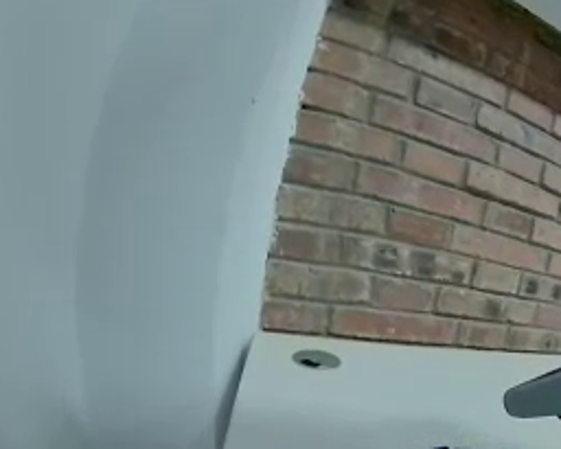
How much distance separates the camera from the surface at column 391, row 371?
approximately 42.7 cm
How much distance separates the camera from the surface at column 360, row 196?
approximately 54.3 cm
How much distance separates the camera from the surface at column 242, row 101?
approximately 35.0 cm
How much distance separates the camera from the surface at column 498, row 228?
approximately 53.6 cm
How much distance separates the camera from the surface at column 478, row 426?
approximately 27.8 cm
How much distance separates the camera from the surface at column 388, row 246?
approximately 54.0 cm
Can you tell how far the surface at column 220, row 191 is from the camera?
approximately 35.1 cm
